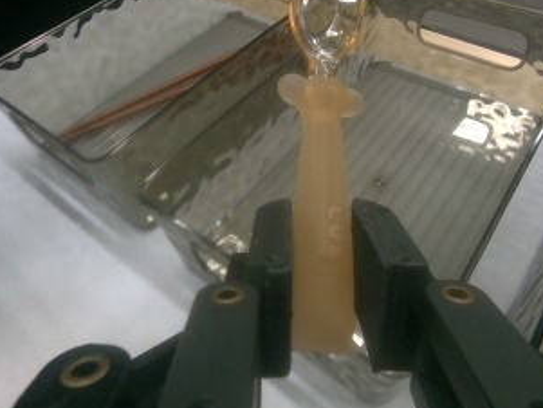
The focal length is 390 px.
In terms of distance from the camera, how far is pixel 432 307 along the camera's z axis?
6.3 centimetres

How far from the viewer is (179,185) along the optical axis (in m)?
0.225

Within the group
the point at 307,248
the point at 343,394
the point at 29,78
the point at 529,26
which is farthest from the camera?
the point at 29,78

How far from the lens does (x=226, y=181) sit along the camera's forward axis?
0.262 metres

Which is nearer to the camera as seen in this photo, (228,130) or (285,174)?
(228,130)

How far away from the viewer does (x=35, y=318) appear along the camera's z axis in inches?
9.92

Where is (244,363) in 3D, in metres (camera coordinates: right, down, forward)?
(-0.004, 0.021, 0.053)

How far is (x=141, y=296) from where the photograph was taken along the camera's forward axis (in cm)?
25.3

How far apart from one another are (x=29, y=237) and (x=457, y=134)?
1.082 feet

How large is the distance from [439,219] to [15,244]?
29.9 cm

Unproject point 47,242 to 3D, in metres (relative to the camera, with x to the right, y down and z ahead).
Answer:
(-0.160, 0.028, 0.286)

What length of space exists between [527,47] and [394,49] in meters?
0.108

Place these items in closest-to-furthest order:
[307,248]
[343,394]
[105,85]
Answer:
[307,248]
[343,394]
[105,85]

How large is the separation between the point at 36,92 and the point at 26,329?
7.37 inches

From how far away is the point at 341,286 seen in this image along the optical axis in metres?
0.084

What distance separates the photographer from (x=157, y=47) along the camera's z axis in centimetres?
39.1

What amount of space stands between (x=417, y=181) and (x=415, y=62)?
0.128 metres

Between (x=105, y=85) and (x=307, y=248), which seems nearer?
(x=307, y=248)

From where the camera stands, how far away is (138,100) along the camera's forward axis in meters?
0.360

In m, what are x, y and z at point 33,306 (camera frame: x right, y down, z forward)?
(-0.153, 0.066, 0.258)

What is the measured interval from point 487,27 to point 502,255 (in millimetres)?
169

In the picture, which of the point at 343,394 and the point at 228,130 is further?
the point at 228,130

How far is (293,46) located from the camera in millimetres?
294
